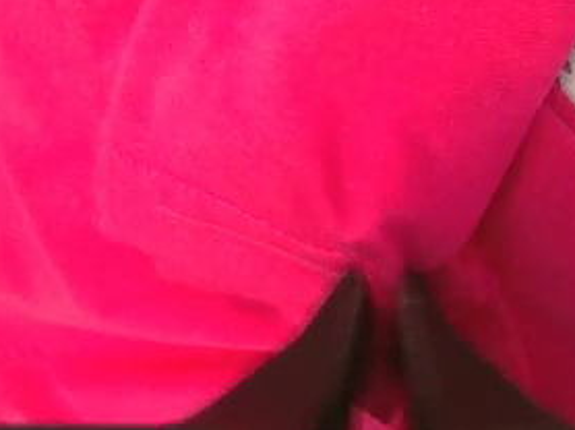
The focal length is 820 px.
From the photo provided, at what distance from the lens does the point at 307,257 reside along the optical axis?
0.477ft

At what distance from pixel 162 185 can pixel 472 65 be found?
5.9cm

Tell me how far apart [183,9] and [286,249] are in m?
0.045

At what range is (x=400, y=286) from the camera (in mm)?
135

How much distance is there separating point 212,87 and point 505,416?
0.078 meters

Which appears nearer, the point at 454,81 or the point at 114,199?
the point at 454,81

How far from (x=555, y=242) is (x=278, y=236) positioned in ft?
0.159

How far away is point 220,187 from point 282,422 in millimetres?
69

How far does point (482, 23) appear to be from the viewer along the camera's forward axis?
0.125 meters

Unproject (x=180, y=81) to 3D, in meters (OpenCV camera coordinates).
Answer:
(-0.018, -0.023, 0.140)

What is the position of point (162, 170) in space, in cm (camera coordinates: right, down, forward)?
(-2.2, -0.8, 14.9)

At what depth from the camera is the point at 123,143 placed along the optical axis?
15.1 cm

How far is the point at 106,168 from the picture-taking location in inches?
6.15

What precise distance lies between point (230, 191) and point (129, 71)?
2.8cm

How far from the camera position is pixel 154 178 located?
5.90 inches

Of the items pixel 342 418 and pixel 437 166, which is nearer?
pixel 342 418

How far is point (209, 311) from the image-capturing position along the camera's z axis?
0.185 metres

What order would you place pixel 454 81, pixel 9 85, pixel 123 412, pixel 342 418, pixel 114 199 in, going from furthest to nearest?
pixel 123 412
pixel 9 85
pixel 114 199
pixel 454 81
pixel 342 418

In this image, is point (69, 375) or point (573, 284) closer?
point (573, 284)

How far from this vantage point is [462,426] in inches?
3.05

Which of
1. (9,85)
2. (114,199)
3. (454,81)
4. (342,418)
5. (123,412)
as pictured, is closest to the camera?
(342,418)

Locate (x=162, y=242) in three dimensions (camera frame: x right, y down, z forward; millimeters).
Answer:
(-23, 5, 159)

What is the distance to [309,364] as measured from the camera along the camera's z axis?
99mm
